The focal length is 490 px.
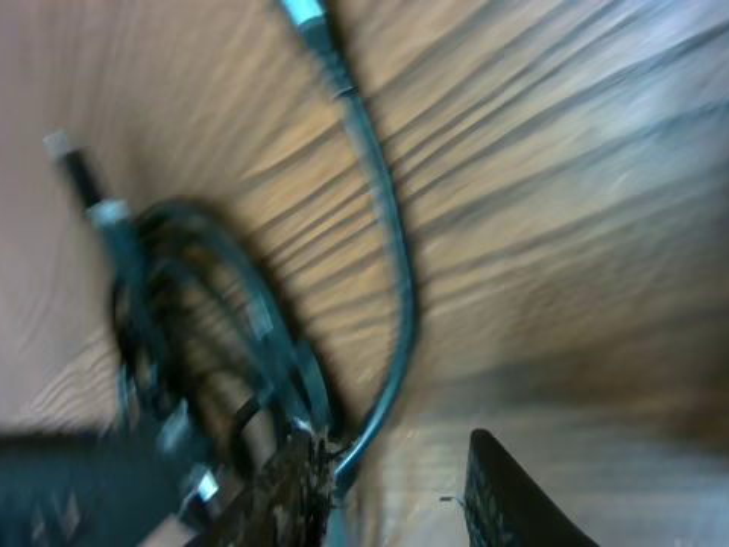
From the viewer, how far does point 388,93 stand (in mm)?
105

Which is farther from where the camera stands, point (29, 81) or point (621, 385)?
point (29, 81)

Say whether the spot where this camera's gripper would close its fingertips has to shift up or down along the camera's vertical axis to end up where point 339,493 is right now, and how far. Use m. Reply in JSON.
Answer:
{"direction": "down", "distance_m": 0.037}

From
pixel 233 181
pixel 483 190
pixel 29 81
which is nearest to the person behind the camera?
pixel 483 190

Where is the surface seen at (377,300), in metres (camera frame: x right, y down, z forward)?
(0.004, 0.007, 0.126)

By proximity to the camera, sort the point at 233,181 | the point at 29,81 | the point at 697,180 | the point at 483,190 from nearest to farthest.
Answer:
1. the point at 697,180
2. the point at 483,190
3. the point at 233,181
4. the point at 29,81

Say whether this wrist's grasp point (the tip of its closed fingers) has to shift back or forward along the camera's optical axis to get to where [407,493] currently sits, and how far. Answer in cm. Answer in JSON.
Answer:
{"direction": "forward", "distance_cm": 4.7}

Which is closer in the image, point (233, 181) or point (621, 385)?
point (621, 385)

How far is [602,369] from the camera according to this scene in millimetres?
91

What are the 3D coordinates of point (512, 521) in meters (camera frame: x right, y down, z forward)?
(0.019, 0.031, 0.061)

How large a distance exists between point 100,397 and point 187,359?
0.151m

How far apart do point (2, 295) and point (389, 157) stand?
0.415 metres

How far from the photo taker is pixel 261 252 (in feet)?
0.502

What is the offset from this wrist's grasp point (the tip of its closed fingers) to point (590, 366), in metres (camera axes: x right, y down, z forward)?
(0.036, -0.016, -0.003)

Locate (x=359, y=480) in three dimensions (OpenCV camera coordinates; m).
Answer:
(-0.001, 0.065, 0.156)

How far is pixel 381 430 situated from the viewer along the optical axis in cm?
14.0

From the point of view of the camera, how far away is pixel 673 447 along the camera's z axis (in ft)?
0.280

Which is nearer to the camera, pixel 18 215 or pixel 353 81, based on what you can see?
pixel 353 81

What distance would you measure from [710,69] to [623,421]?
2.47 inches

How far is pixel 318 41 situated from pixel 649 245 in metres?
0.080

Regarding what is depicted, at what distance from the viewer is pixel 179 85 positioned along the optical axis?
15.6 cm

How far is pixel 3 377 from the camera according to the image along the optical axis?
0.511 meters

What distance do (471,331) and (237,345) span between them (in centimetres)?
9.5

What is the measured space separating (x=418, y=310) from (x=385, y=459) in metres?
0.053

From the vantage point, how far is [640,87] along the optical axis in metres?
0.073

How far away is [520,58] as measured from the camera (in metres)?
0.084

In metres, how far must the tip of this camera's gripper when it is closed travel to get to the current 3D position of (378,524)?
0.076
